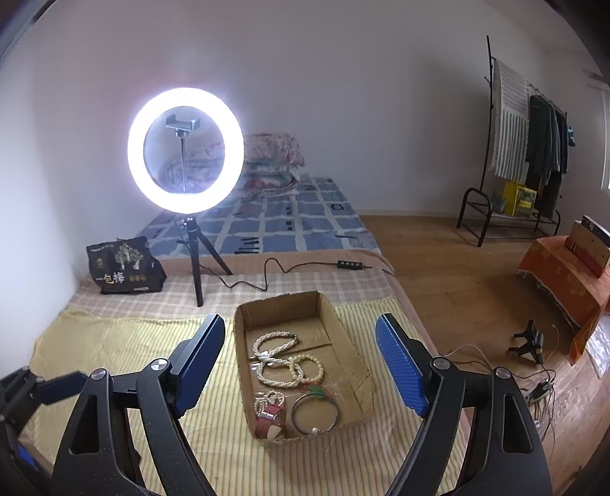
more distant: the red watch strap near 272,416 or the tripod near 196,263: the tripod
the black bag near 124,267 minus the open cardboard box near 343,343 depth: 13.0cm
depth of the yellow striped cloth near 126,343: 37.8cm
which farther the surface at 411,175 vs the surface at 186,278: the surface at 411,175
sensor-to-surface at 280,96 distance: 129.5cm
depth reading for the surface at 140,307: 47.9cm
